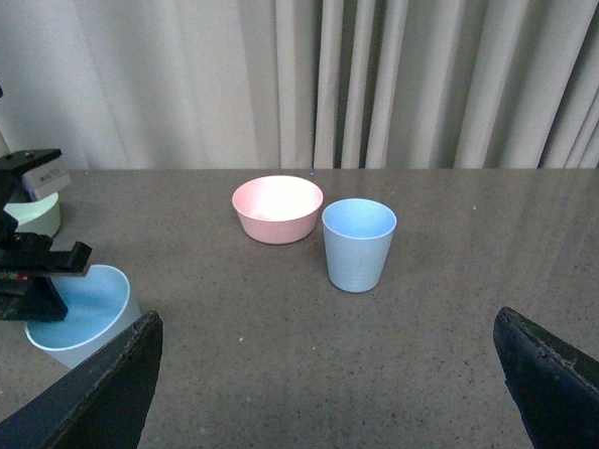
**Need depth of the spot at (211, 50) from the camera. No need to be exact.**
0.61 m.

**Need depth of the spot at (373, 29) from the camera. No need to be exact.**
0.60 m.

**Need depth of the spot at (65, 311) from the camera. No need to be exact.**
0.31 m.

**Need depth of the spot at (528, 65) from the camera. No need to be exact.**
0.63 m.

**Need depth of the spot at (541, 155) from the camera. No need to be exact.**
0.71 m.

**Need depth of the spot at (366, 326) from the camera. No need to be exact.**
0.40 m.

